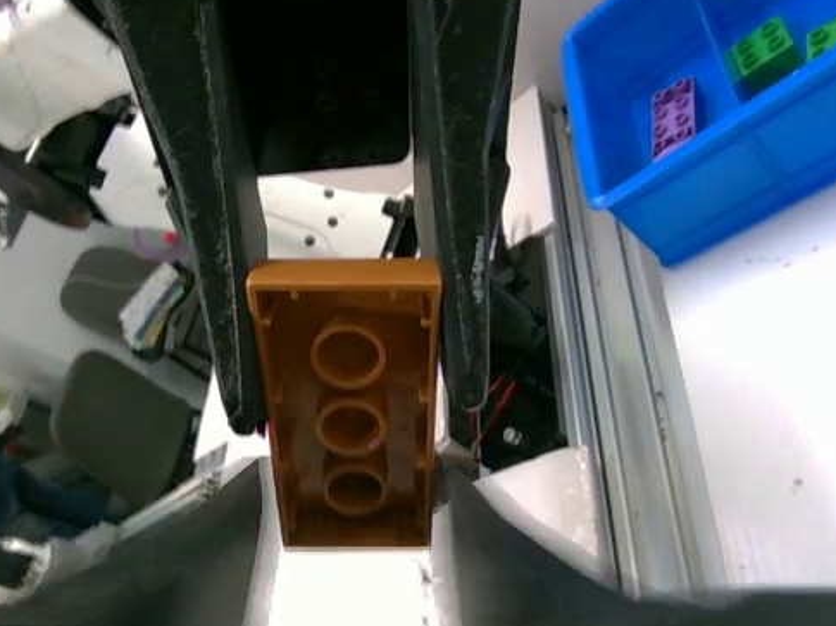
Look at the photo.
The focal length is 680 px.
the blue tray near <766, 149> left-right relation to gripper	right
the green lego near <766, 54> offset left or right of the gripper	right: 0.252 m
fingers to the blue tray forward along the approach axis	0.256 m
